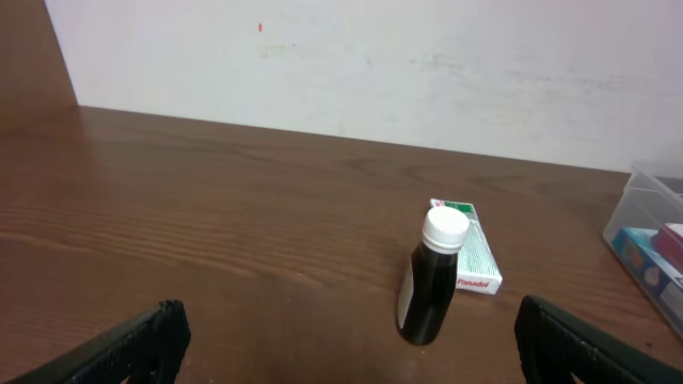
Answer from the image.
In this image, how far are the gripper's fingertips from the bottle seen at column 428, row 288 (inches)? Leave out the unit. 6.6
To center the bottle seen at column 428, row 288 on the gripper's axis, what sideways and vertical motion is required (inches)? right: 2.4, down: 3.9
